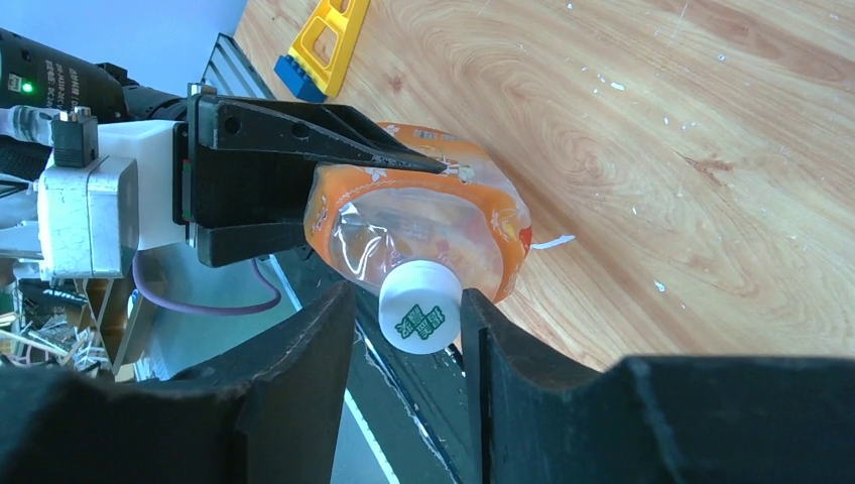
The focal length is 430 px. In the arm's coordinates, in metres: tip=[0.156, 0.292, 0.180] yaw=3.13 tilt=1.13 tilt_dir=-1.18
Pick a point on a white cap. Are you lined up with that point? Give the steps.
White cap: at (419, 289)
Spot straight below the gripper: (405, 291)
Error right in the picture ≈ 0.006 m
Error up in the picture ≈ 0.000 m
Picture right, in the arm's axes = (cos(yaw), sin(yaw)) = (cos(3.13), sin(3.13)) = (-1.000, 0.012)
Picture up, in the arm's axes = (-sin(yaw), cos(yaw)) = (-0.012, -1.000)
Move = error right × picture right + error up × picture up = 0.006 × (-1.000, 0.012) + 0.000 × (-0.012, -1.000) = (-0.006, 0.000) m
New position = tip + move = (0.156, 0.292) + (-0.006, 0.000) = (0.150, 0.292) m
Length of the move = √((-0.006)² + 0.000²) = 0.006 m
Lined up (within 0.02 m)? 0.006 < 0.02, so yes
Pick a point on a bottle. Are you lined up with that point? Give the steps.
Bottle: at (422, 234)
Spot straight below the gripper: (405, 291)
Error right in the picture ≈ -0.010 m (as if seen from straight overhead; perspective puts the point's pixel right of the landing spot)
Error up in the picture ≈ 0.022 m
Picture right, in the arm's axes = (cos(yaw), sin(yaw)) = (cos(3.13), sin(3.13)) = (-1.000, 0.012)
Picture up, in the arm's axes = (-sin(yaw), cos(yaw)) = (-0.012, -1.000)
Move = error right × picture right + error up × picture up = -0.010 × (-1.000, 0.012) + 0.022 × (-0.012, -1.000) = (0.010, -0.022) m
New position = tip + move = (0.156, 0.292) + (0.010, -0.022) = (0.166, 0.270) m
Length of the move = √(0.010² + (-0.022)²) = 0.024 m
Lined up (within 0.02 m)? 0.024 ≥ 0.02, so no
